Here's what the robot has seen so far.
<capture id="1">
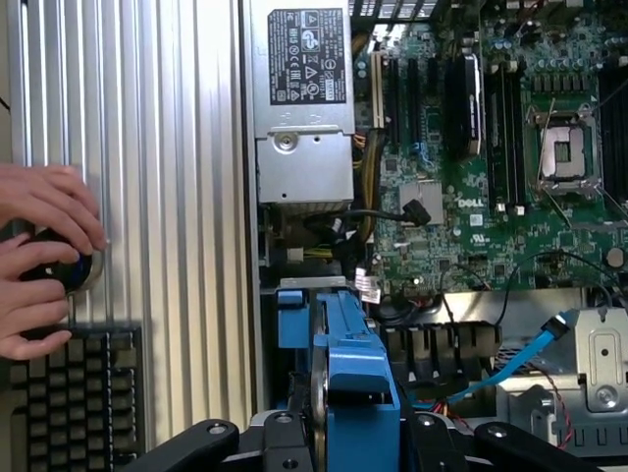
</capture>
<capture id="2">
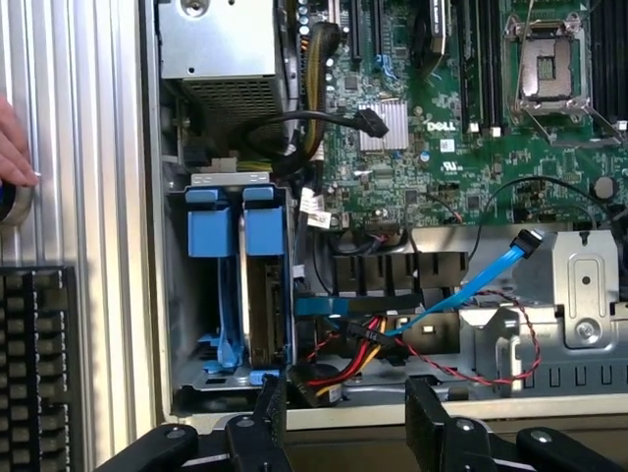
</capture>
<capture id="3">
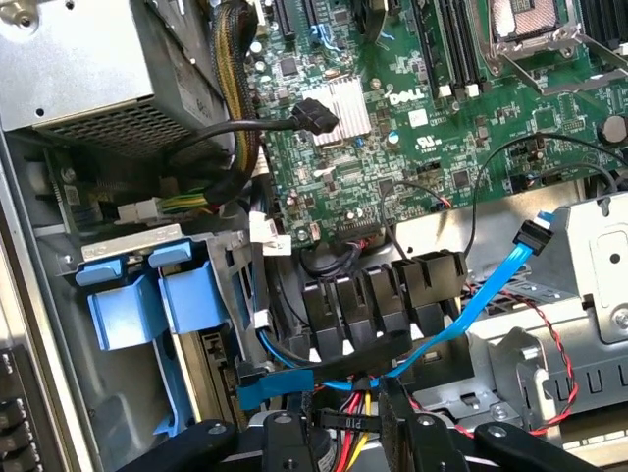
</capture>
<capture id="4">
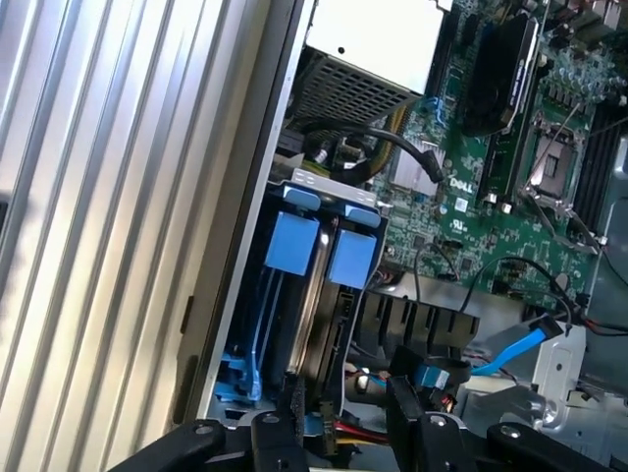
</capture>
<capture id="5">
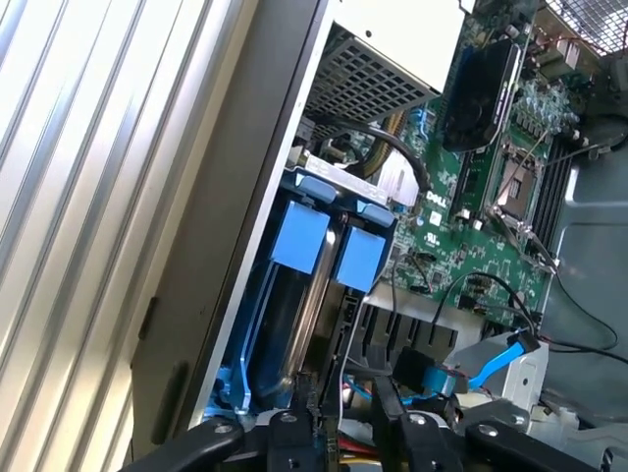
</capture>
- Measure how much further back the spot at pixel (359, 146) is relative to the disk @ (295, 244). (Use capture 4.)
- 13.0 cm
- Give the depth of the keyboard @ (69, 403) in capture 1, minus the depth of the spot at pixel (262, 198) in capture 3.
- 13.3 cm
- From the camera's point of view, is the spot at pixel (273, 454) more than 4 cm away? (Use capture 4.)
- Yes
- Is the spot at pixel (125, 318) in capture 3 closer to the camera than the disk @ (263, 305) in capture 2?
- Yes
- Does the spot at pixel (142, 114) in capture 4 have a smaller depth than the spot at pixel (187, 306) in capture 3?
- No
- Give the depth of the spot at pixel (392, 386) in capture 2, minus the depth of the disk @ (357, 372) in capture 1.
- 16.1 cm
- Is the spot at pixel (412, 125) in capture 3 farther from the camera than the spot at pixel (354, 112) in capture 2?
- No
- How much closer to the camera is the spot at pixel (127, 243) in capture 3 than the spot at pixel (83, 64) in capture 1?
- 25.7 cm
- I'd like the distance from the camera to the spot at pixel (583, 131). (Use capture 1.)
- 40.7 cm
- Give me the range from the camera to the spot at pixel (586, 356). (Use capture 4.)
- 40.5 cm
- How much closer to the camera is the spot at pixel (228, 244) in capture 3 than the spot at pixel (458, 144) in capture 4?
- 17.2 cm
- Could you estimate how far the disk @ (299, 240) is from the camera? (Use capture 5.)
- 16.2 cm
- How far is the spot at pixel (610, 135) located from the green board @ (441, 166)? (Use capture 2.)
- 15.5 cm
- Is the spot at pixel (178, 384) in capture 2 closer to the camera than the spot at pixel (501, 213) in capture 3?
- Yes
